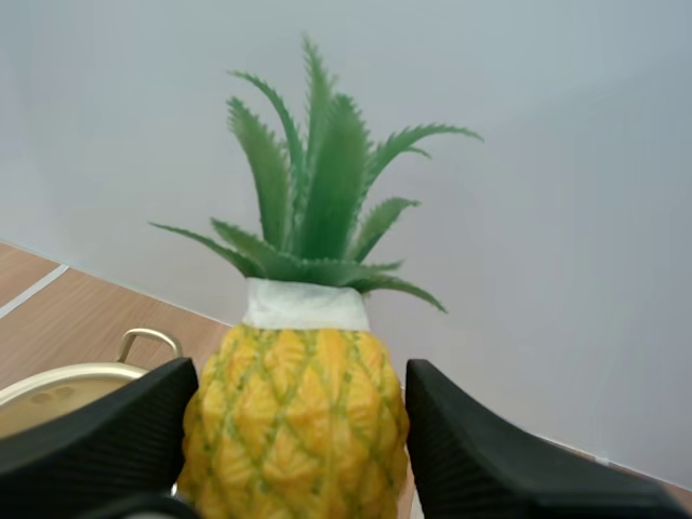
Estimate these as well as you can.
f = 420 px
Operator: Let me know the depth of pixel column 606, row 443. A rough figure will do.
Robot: ~0.39 m
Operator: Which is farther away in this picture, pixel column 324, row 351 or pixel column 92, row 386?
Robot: Pixel column 92, row 386
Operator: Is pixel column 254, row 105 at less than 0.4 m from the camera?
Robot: Yep
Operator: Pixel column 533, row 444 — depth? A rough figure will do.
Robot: ~0.07 m
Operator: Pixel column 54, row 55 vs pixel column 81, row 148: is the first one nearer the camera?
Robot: Yep
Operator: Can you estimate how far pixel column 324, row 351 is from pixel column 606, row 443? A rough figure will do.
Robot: ~0.41 m
